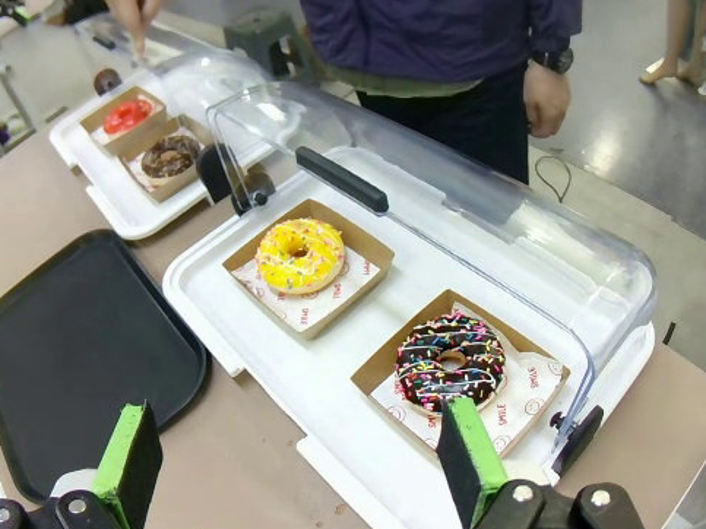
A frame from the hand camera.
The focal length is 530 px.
**Q: distance between pixel (379, 198) and pixel (205, 303)? (in cm) Answer in a sentence.**
Measured in 3D, the distance from pixel (379, 198) to pixel (205, 303) is 29.1 cm.

**what depth is pixel (326, 431) at
(in cm) Answer in a sentence.**
The depth of pixel (326, 431) is 44.7 cm.

**Give me the depth of pixel (253, 472). (in cm) Answer in a sentence.**
Seen from the camera, pixel (253, 472) lies at a depth of 44.0 cm.

**Please give distance of pixel (700, 358) from pixel (326, 431). (in cm) Answer in a sentence.**
A straight line from pixel (700, 358) to pixel (326, 431) would be 128.3 cm long.

**the depth at pixel (700, 358)? (in cm) Answer in a sentence.**
Pixel (700, 358) lies at roughly 124.4 cm from the camera.

**What's the distance to pixel (550, 186) from the camera position? (in cm) Answer in a sentence.**
Pixel (550, 186) appears at a camera distance of 182.3 cm.

**Assess if pixel (524, 13) is at a larger distance from the camera than pixel (379, 198). Reply YES or NO.**
YES

